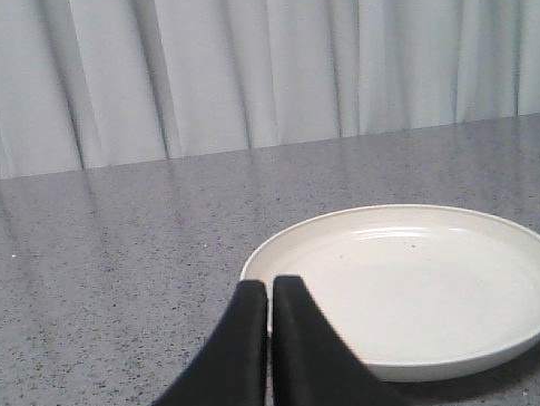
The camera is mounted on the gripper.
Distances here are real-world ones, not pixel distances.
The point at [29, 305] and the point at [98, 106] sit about 15.5 inches from each other.
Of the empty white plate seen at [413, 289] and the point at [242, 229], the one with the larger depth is the point at [242, 229].
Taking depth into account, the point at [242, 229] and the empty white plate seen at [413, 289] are 7.7 inches apart.
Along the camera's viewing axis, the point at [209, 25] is 28.3 inches out.
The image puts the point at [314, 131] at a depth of 30.5 inches.
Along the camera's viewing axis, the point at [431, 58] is 29.5 inches out.
